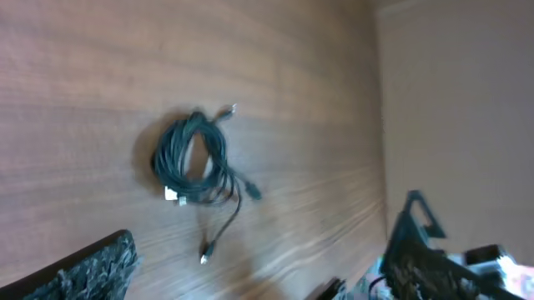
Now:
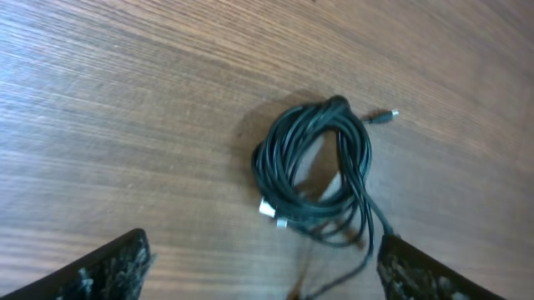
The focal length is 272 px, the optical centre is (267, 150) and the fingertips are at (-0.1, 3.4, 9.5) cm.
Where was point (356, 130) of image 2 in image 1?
[213, 128]
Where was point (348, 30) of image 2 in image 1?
[189, 62]
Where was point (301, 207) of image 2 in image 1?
[192, 187]
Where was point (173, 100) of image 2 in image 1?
[80, 144]
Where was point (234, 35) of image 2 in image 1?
[112, 86]
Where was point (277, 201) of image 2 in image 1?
[176, 188]
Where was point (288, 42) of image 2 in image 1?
[152, 81]
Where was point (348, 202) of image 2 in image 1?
[220, 174]
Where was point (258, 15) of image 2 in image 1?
[125, 67]
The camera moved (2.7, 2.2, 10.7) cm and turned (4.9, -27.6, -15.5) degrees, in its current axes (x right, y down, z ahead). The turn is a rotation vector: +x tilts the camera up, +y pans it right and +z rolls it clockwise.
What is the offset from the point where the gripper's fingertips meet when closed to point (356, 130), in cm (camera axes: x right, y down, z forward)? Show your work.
Match in image 1: (213, 128)
Lens distortion: small
Corrected for the turn = (213, 128) rotated by (-4.9, 27.6, 15.5) degrees = (350, 156)
Shift in y = 156 - 130 = 26 px
Pixels from centre = 156 - 150 = 6 px
Depth = (focal length × move down - pixels from centre × move ahead) / shift = (272 × 2.2 - 6 × 10.7) / 26 = (598.4 - 64.2) / 26 = 534.2 / 26 = 20.5 cm
Right of the camera = (x - centre x) × depth / focal length = (356 - 267) × 20.5 / 272 = 6.7 cm
Down from the camera = (y - centre y) × depth / focal length = (130 - 150) × 20.5 / 272 = -1.5 cm
Offset = (right, down, depth) - fingertips = (6.7, -1.5, 20.5) - (-0.1, 3.4, 9.5) = (6.8, -4.9, 11.0) cm
Between the fingers? no
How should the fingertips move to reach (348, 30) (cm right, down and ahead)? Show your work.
Match in image 1: (189, 62)
Lens distortion: small
Corrected for the turn = (189, 62) rotated by (-4.9, 27.6, 15.5) degrees = (344, 88)
Shift in y = 88 - 30 = 58 px
Pixels from centre = 88 - 150 = -62 px
Depth = (focal length × move down - pixels from centre × move ahead) / shift = (272 × 2.2 - (-62) × 10.7) / 58 = (598.4 - (-663.4)) / 58 = 1261.8 / 58 = 21.8 cm
Right of the camera = (x - centre x) × depth / focal length = (348 - 267) × 21.8 / 272 = 6.5 cm
Down from the camera = (y - centre y) × depth / focal length = (30 - 150) × 21.8 / 272 = -9.6 cm
Offset = (right, down, depth) - fingertips = (6.5, -9.6, 21.8) - (-0.1, 3.4, 9.5) = (6.6, -13.0, 12.3) cm
Between the fingers? no
